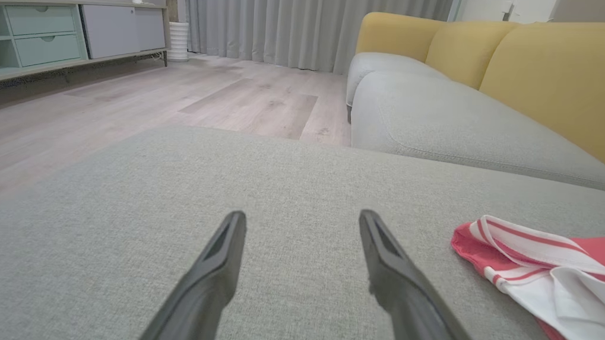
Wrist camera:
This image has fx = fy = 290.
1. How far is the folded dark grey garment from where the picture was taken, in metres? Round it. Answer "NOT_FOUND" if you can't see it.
NOT_FOUND
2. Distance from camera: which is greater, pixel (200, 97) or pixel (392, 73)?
Pixel (200, 97) is the farther one.
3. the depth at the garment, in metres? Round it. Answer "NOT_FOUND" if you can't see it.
Around 0.2 meters.
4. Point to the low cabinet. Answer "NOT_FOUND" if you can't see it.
(10, 35)
